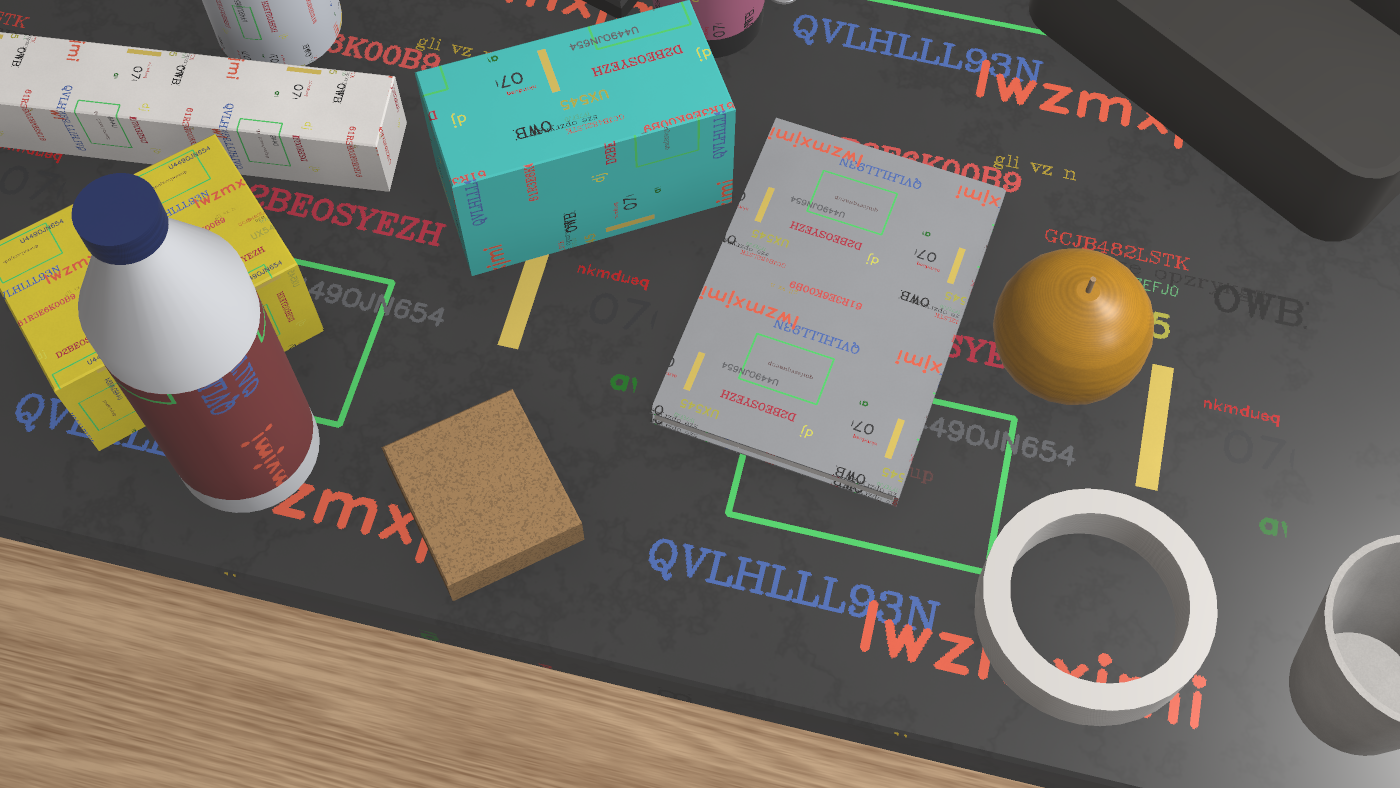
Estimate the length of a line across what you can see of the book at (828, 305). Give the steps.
Actual size ≈ 11.8 cm
Opposite edges: (712, 265), (950, 348)
Size in pixels = √((950 − 712)² + (348 − 265)²) = 252 px
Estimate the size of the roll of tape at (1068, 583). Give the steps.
Actual size ≈ 9.8 cm
Opposite edges: (1004, 526), (1183, 686)
Size in pixels = √((1183 − 1004)² + (686 − 526)²) = 240 px
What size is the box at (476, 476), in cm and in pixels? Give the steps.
Actual size ≈ 7.6 cm
Opposite edges: (449, 417), (520, 569)
Size in pixels = √((520 − 449)² + (569 − 417)²) = 168 px
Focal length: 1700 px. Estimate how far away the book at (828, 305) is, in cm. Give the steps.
Depth = focal length × actual size ÷ size in pixels = 1700 × 11.8 ÷ 252 = 79.6 cm
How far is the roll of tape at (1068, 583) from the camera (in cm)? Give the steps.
Depth = focal length × actual size ÷ size in pixels = 1700 × 9.8 ÷ 240 = 69.4 cm
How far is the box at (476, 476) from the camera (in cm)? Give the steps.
Depth = focal length × actual size ÷ size in pixels = 1700 × 7.6 ÷ 168 = 76.9 cm
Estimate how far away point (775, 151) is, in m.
0.834
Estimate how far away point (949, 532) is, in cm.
75.8
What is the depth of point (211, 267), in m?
0.632
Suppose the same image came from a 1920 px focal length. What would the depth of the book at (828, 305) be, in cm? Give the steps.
Depth = focal length × actual size ÷ size in pixels = 1920 × 11.8 ÷ 252 = 89.9 cm
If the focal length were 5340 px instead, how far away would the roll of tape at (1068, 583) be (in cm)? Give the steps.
Depth = focal length × actual size ÷ size in pixels = 5340 × 9.8 ÷ 240 = 218.1 cm
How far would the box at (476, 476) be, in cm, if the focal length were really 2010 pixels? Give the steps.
Depth = focal length × actual size ÷ size in pixels = 2010 × 7.6 ÷ 168 = 90.9 cm
